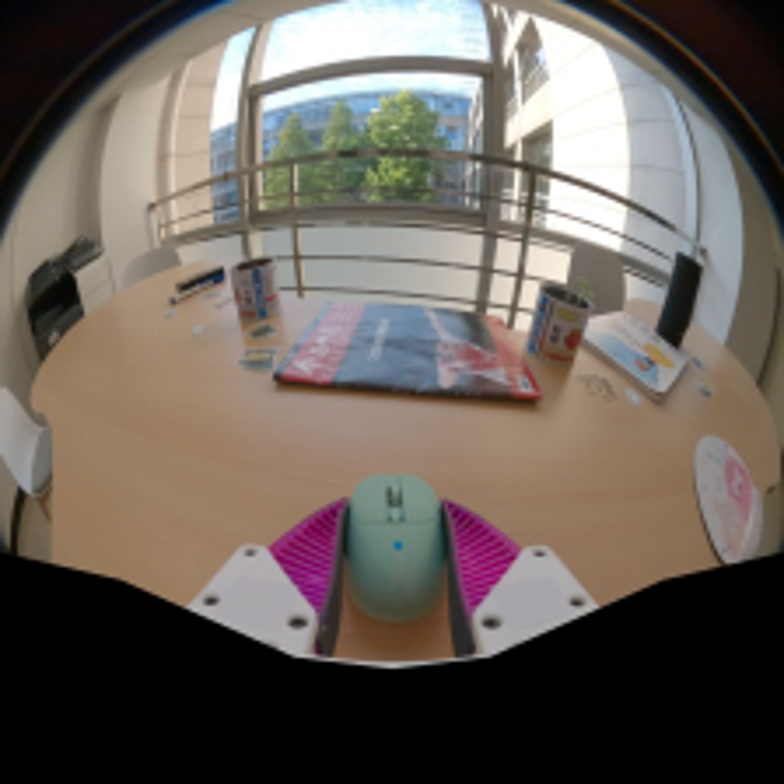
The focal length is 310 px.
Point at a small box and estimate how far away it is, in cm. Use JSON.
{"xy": [253, 302], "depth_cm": 41.6}
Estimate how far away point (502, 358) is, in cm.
34.3
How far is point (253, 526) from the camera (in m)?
0.184
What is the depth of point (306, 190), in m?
1.460
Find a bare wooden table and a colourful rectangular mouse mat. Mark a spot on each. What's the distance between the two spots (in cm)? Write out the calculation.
Bare wooden table: at (211, 439), depth ≈ 24.5 cm
Colourful rectangular mouse mat: at (414, 344), depth ≈ 36.3 cm
Offset in the image plane ≈ 21.7 cm
Depth offset = 36.3 - 24.5 = 11.8 cm
Total distance = sqrt(offset in the image plane^2 + depth offset^2) = sqrt(21.7^2 + 11.8^2) = 24.7 cm
